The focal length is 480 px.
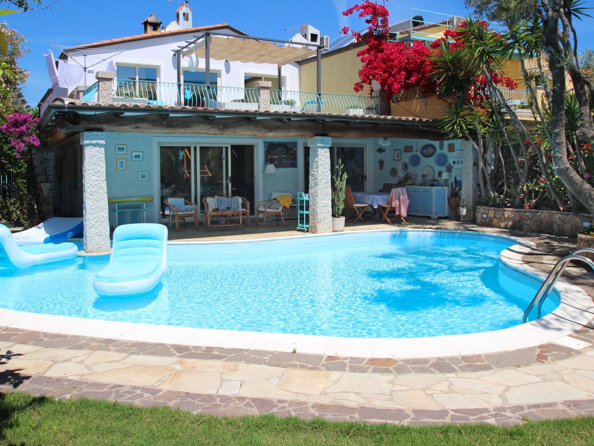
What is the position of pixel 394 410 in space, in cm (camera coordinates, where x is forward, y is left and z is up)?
(336, -68, -130)

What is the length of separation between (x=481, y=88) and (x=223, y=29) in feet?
27.1

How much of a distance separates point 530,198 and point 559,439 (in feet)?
37.0

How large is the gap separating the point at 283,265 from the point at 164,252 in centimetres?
254

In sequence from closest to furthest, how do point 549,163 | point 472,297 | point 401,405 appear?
1. point 401,405
2. point 472,297
3. point 549,163

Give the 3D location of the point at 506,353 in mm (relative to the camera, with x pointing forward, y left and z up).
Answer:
(4373, -1897, -1180)

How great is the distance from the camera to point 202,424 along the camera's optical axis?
10.3ft

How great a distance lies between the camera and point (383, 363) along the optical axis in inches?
165

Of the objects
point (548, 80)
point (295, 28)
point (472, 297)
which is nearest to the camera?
point (472, 297)

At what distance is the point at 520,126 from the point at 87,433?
1197 centimetres

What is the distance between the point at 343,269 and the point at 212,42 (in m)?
6.76

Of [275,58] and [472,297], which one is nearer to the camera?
[472,297]

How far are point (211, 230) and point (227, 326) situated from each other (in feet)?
23.4

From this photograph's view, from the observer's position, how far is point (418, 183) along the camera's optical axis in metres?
16.6

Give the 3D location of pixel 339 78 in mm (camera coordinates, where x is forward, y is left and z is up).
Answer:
(17514, -1560, 5256)

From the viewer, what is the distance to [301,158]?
1654 centimetres

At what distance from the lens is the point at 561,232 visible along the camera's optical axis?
11384 mm

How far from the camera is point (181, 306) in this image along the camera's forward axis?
285 inches

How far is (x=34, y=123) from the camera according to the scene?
46.8 feet

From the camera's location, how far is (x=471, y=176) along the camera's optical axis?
14211 mm

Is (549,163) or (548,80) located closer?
(549,163)

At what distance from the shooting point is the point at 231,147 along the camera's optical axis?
604 inches

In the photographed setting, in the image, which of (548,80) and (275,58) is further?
(548,80)
